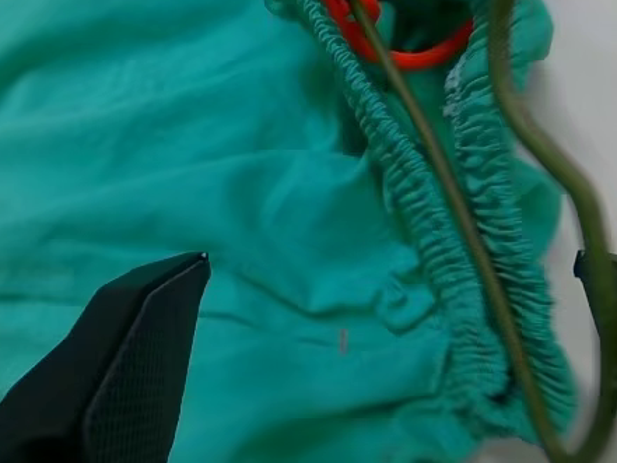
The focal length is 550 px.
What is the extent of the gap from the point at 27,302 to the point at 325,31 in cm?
12.6

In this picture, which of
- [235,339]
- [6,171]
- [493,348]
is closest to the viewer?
[493,348]

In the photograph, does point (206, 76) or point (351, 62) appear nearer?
point (351, 62)

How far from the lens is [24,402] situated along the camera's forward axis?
0.210ft

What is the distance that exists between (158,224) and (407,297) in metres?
0.078

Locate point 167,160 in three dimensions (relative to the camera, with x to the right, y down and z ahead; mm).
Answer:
(-45, -23, 179)

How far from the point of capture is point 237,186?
164 mm

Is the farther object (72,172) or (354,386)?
(72,172)

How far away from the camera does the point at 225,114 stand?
18.0 centimetres

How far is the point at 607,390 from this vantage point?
0.086m

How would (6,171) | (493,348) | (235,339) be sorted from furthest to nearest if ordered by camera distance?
1. (6,171)
2. (235,339)
3. (493,348)

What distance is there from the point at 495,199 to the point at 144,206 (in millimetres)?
108

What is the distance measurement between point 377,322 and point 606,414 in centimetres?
6.2

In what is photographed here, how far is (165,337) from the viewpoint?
82 millimetres

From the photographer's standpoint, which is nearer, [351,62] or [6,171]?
[351,62]

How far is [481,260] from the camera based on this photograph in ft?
0.339

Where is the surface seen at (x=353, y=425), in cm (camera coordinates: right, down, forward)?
(1.2, 4.9, 14.0)

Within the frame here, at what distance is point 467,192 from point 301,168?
0.064 metres

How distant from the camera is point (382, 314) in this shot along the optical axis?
14.1cm

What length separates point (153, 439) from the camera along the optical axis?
2.98 inches

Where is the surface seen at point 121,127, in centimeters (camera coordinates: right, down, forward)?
(-6.2, -3.4, 18.4)

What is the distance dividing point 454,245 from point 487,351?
2.5 cm

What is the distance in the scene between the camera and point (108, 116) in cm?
18.6
